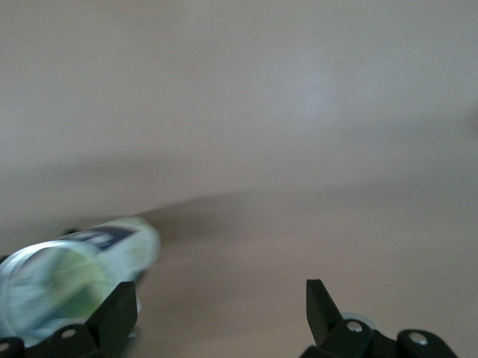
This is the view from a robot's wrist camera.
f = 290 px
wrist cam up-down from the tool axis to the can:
Down 39 mm
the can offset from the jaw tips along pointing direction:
50 mm
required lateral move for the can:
Left
